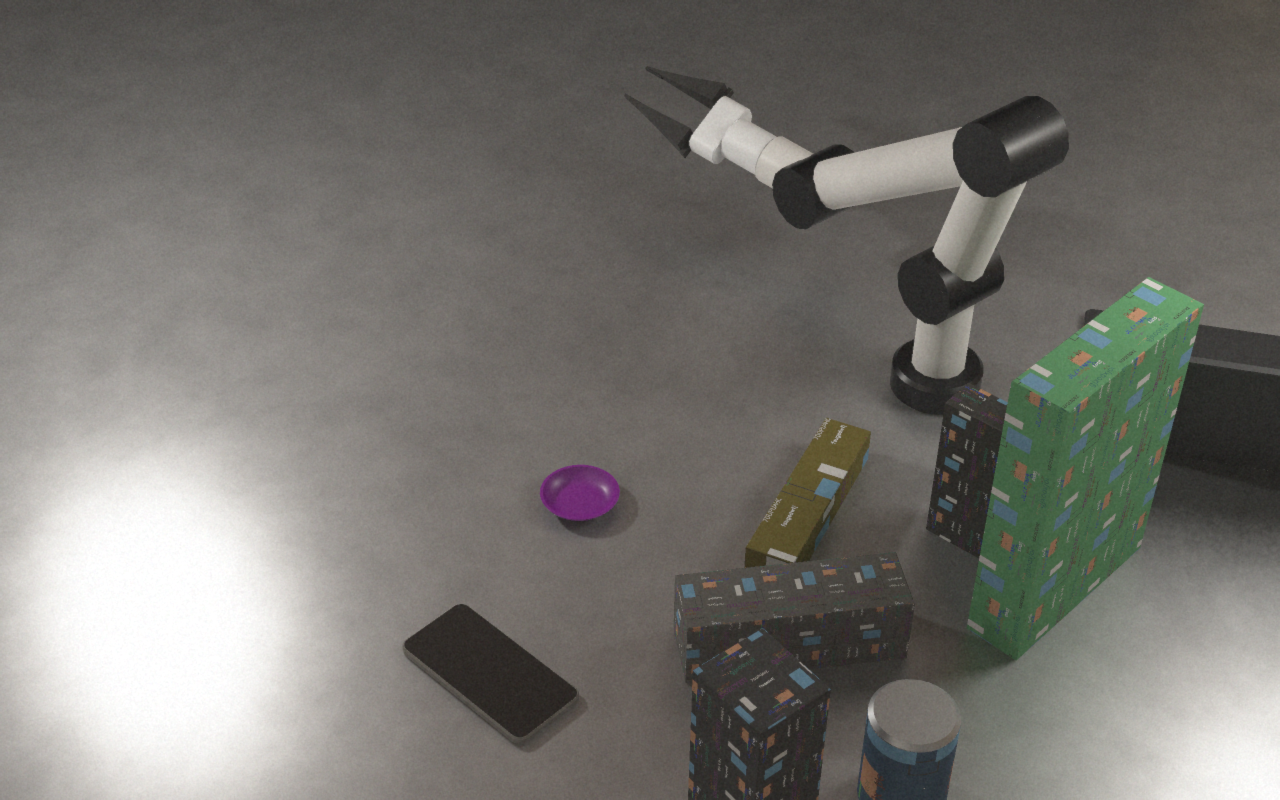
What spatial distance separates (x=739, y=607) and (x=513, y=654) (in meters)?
0.209

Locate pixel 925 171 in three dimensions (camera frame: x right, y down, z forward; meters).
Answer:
(0.279, -0.223, 1.768)

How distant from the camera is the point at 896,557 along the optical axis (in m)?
1.623

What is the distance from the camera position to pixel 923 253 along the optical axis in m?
1.798

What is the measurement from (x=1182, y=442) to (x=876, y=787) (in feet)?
1.837

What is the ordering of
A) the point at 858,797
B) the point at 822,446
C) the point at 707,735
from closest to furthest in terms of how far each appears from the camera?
the point at 707,735
the point at 858,797
the point at 822,446

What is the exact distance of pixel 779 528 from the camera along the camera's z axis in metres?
1.698

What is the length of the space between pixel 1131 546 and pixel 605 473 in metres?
0.509

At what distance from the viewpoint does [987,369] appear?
193.9cm

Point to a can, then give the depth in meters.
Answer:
(909, 742), 1.416 meters

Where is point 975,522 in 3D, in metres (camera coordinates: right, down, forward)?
(0.315, 0.115, 1.700)

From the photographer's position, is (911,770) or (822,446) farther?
(822,446)

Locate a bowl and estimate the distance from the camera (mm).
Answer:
(579, 492), 1784 mm

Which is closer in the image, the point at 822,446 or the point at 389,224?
the point at 822,446

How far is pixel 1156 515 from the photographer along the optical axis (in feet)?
5.806

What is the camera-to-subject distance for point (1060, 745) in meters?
1.554

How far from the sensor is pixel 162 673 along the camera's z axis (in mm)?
1609

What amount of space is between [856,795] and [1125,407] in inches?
15.59

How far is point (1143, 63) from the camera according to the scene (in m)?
2.432
